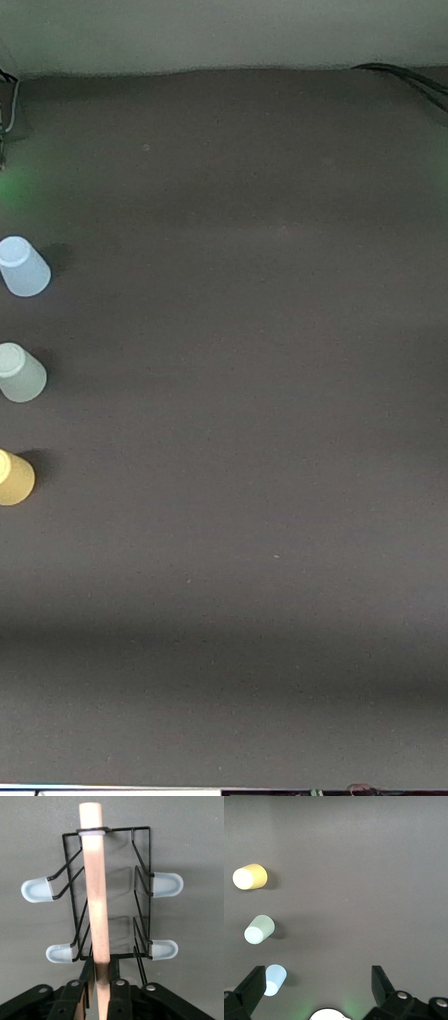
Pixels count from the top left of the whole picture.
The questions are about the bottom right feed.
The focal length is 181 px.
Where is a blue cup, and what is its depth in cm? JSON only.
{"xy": [275, 979], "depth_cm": 58.4}
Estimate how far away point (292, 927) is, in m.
0.608
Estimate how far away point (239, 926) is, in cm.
60.9
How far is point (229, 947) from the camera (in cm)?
63.0
